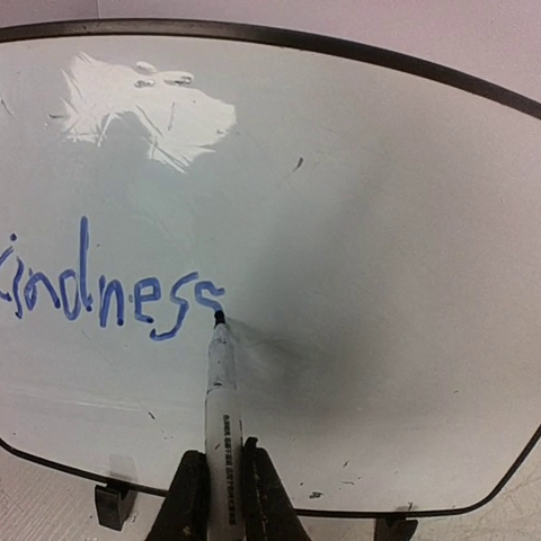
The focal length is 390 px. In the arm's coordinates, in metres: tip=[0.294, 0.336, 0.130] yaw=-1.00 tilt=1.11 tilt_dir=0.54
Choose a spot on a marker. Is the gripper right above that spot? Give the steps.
Marker: pixel (224, 438)
Spot straight below the gripper: (231, 467)
Offset right in the picture ≈ -0.002 m
Offset up in the picture ≈ 0.006 m
Picture right, in the arm's axes = (cos(yaw), sin(yaw)) = (cos(-1.00), sin(-1.00)) = (0.540, -0.841)
Picture up, in the arm's axes = (-sin(yaw), cos(yaw)) = (0.841, 0.540)
Move = offset right × picture right + offset up × picture up = -0.002 × (0.540, -0.841) + 0.006 × (0.841, 0.540) = (0.004, 0.005) m
Goal = tip + move = (0.294, 0.336) + (0.004, 0.005) = (0.298, 0.341) m
Length of the move = √(0.004² + 0.005²) = 0.006 m
Lined up (within 0.02 m)? 0.006 < 0.02, so yes
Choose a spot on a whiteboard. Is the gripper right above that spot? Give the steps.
Whiteboard: pixel (384, 224)
Spot straight below the gripper: (231, 467)
Offset right in the picture ≈ 0.048 m
Offset up in the picture ≈ 0.065 m
Picture right, in the arm's axes = (cos(yaw), sin(yaw)) = (cos(-1.00), sin(-1.00)) = (0.540, -0.841)
Picture up, in the arm's axes = (-sin(yaw), cos(yaw)) = (0.841, 0.540)
Move = offset right × picture right + offset up × picture up = 0.048 × (0.540, -0.841) + 0.065 × (0.841, 0.540) = (0.081, -0.005) m
Goal = tip + move = (0.294, 0.336) + (0.081, -0.005) = (0.375, 0.331) m
Length of the move = √(0.081² + (-0.005)²) = 0.081 m
Lined up (within 0.02 m)? 0.081 ≥ 0.02, so no
